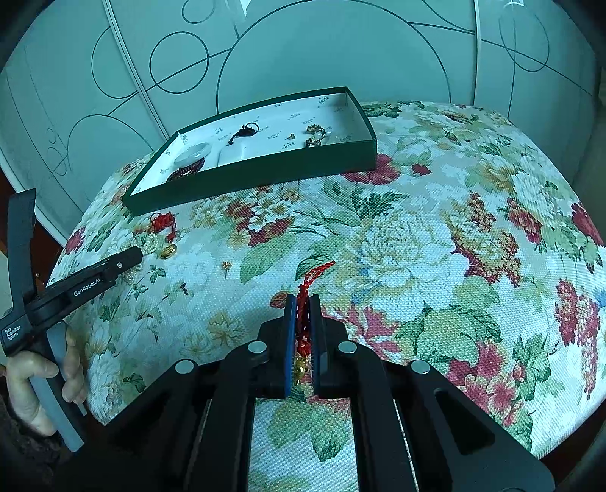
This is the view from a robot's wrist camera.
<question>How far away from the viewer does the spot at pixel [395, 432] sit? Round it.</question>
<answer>Approximately 4 cm.</answer>
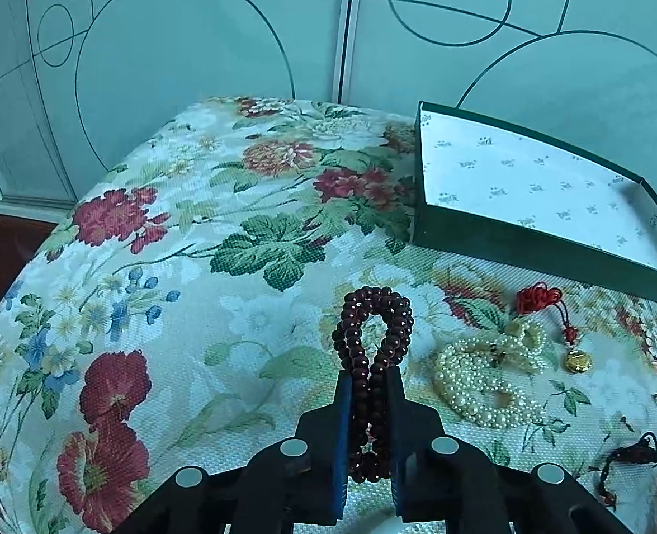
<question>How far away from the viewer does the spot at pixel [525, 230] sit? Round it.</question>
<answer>Approximately 19 cm.</answer>
